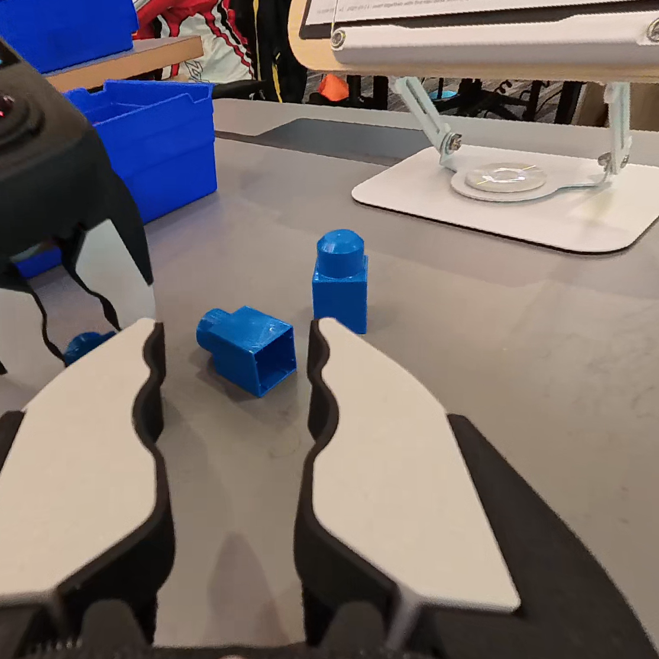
camera range to the point at <3, 92> - 10.1 cm
camera range to the point at <446, 391> - 26.2 cm
camera range to the point at <68, 418> - 8.1 cm
camera range to the point at <487, 578> - 6.7 cm
